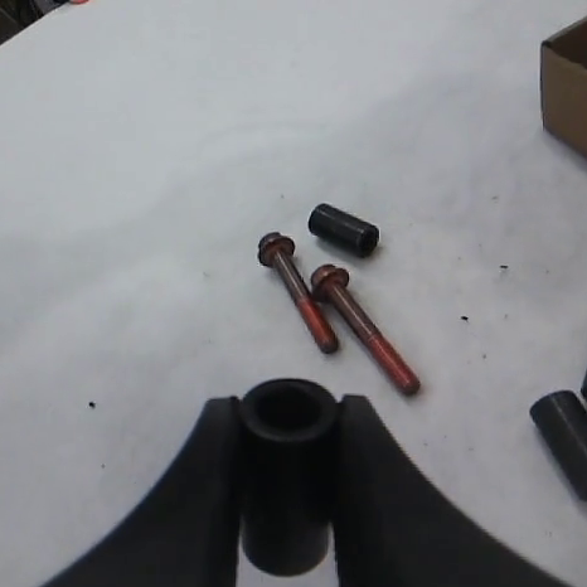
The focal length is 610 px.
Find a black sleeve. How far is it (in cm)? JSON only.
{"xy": [289, 473], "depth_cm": 10.4}
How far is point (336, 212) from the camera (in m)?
0.32
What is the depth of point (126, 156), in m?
0.43
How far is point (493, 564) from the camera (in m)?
0.07
